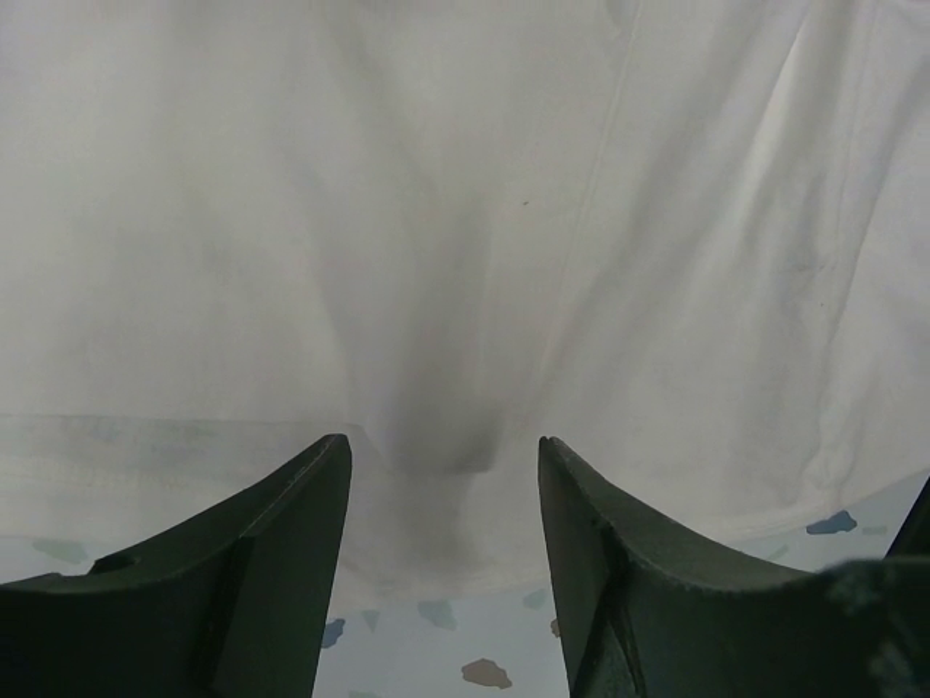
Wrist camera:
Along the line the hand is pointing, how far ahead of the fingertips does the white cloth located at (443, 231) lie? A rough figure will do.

That'd be 3 inches.

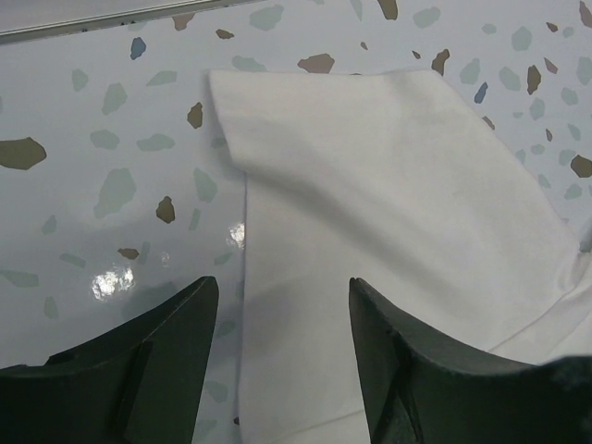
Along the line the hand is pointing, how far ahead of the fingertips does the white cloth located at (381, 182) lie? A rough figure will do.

That'd be 3 inches.

